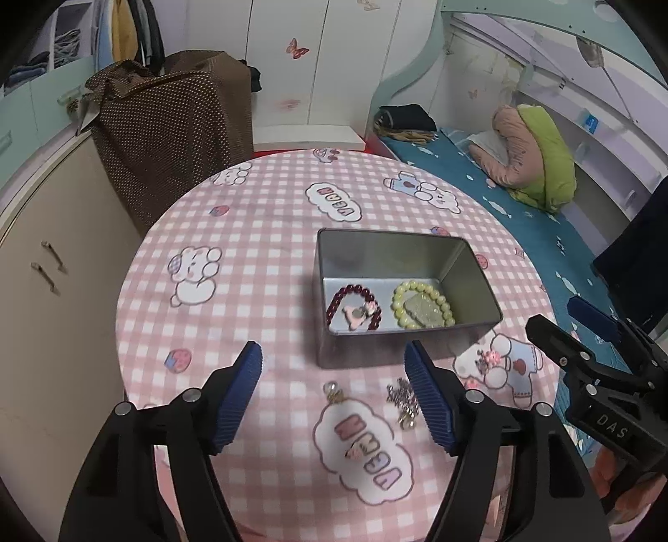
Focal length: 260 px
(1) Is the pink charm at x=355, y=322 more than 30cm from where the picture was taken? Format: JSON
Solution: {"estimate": false}
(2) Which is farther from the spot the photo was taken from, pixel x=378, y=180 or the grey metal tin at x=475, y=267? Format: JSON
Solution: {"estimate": "pixel x=378, y=180"}
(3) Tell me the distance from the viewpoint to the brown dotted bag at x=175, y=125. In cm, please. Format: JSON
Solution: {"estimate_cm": 57.4}
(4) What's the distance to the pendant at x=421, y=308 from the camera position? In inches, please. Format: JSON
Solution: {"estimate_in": 9.6}
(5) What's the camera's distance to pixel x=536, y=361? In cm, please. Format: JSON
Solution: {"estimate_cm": 22.7}
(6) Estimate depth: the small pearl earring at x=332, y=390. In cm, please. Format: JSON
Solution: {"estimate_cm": 19.2}
